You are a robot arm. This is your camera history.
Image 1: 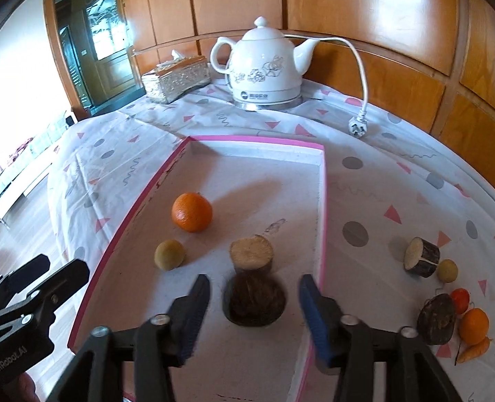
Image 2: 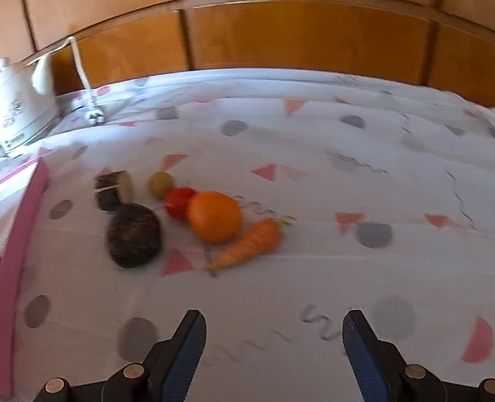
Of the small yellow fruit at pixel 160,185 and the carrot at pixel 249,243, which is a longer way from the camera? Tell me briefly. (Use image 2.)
Looks like the small yellow fruit.
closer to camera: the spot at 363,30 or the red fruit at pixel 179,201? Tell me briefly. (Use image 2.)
That would be the red fruit at pixel 179,201.
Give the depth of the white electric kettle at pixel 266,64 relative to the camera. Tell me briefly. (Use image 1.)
Roughly 0.328 m from the viewpoint.
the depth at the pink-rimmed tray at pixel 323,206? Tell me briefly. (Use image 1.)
That's 0.182 m.
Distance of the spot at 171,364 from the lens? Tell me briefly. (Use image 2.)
Approximately 0.075 m.
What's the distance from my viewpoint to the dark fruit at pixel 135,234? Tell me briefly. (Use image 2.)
I'd say 0.199 m.
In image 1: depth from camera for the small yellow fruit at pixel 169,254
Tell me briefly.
Somewhere near 0.169 m.
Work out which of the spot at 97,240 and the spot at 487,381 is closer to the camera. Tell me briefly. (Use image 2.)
The spot at 487,381 is in front.
